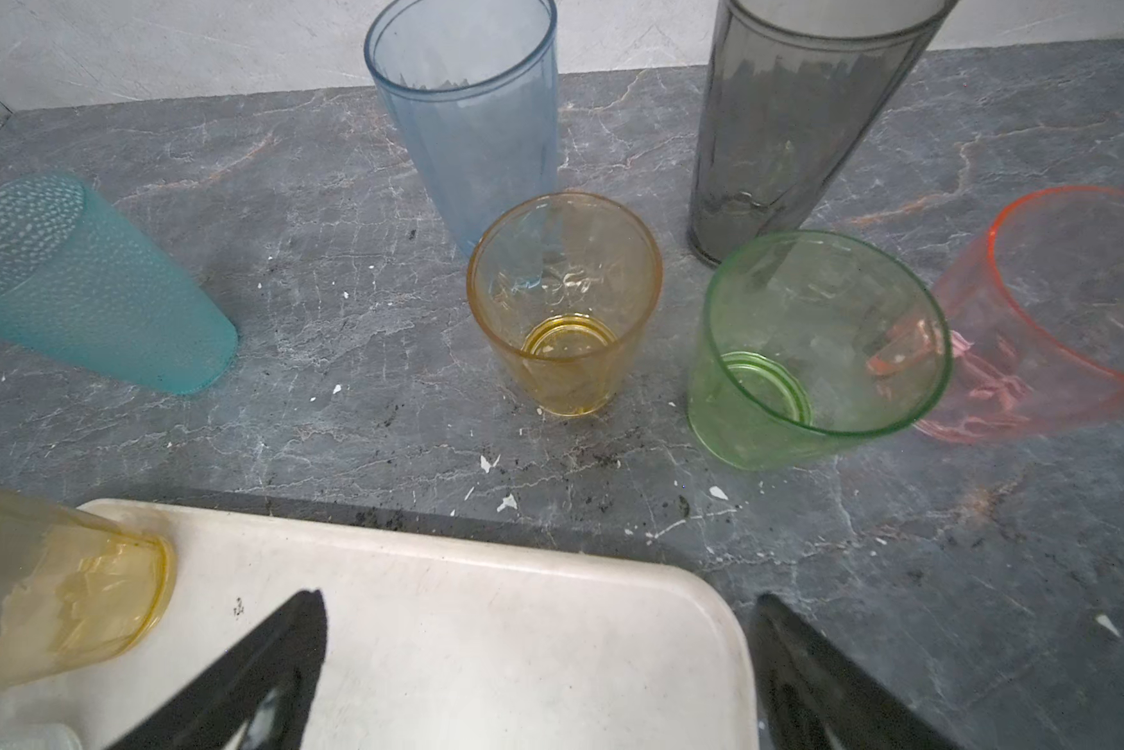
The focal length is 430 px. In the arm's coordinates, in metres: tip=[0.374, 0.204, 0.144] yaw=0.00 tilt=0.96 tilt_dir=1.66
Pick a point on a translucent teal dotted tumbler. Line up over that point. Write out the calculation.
Translucent teal dotted tumbler: pixel (59, 280)
Going straight down, the gripper lands at: (573, 614)
Gap right in the image ≈ -0.225 m
Gap up in the image ≈ 0.122 m
Image right, in the arm's axes = (cos(yaw), sin(yaw)) = (cos(0.00), sin(0.00)) = (1.000, 0.000)
Image up, in the arm's axes = (-sin(yaw), cos(yaw)) = (0.000, 1.000)
Move = gap right * image right + gap up * image up = -0.225 * (1.000, 0.000) + 0.122 * (0.000, 1.000) = (-0.225, 0.122) m
Target = tip + move = (0.374, 0.204) + (-0.225, 0.122) = (0.149, 0.326) m
Length of the move = sqrt((-0.225)^2 + 0.122^2) = 0.256 m
Lined up before moving (within 0.02 m)? 0.256 >= 0.02, so no
